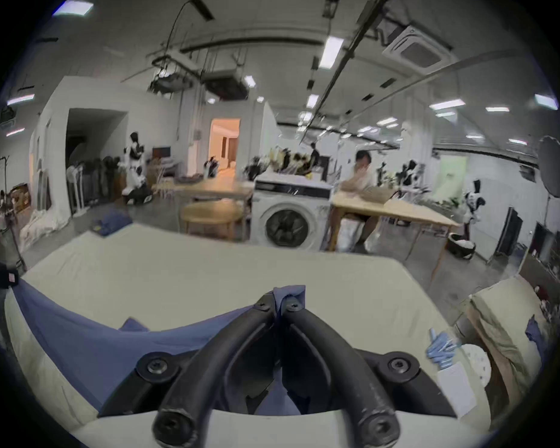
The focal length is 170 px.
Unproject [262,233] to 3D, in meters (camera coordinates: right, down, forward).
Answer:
(-0.145, 0.081, 1.377)

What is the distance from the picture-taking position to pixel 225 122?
5.434m

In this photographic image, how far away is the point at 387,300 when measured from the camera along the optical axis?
0.550 meters

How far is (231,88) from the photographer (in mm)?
4057

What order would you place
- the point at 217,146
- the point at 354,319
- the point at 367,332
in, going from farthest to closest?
1. the point at 217,146
2. the point at 354,319
3. the point at 367,332

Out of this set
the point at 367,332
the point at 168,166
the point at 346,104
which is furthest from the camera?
the point at 346,104

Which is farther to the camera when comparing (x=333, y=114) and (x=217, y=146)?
(x=333, y=114)

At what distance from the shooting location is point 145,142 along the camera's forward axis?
3689mm

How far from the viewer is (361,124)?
6.871 metres

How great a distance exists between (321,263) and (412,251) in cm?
251.5

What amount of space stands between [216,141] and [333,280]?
21.824 ft

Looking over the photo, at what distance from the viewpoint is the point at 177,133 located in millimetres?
4717

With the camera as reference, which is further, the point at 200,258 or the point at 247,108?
the point at 247,108

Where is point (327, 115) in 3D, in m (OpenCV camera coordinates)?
(2.370, -5.286, 7.137)

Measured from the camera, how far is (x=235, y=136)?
5704 millimetres

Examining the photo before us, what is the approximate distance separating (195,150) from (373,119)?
26.174 ft

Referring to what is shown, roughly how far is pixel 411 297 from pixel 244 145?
6222 mm

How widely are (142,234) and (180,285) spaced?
54.1cm

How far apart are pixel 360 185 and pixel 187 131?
5.729m

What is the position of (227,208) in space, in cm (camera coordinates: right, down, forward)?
(-58.8, -17.6, 186.3)

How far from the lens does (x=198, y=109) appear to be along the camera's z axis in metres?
4.780

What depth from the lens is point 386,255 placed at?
2114 mm

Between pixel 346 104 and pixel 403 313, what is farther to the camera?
pixel 346 104
